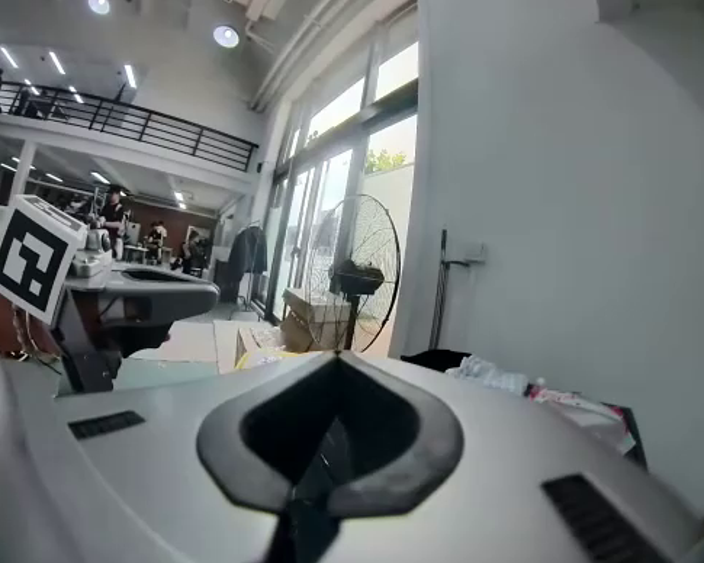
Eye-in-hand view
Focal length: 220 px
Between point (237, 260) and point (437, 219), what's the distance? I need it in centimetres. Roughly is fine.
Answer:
347 centimetres
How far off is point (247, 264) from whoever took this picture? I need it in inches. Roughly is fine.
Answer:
137 inches
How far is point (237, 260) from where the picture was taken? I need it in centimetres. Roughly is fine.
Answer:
352 centimetres
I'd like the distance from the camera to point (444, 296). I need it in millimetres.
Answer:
998 millimetres
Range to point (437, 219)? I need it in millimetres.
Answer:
1046 millimetres
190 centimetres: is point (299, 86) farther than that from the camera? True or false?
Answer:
true
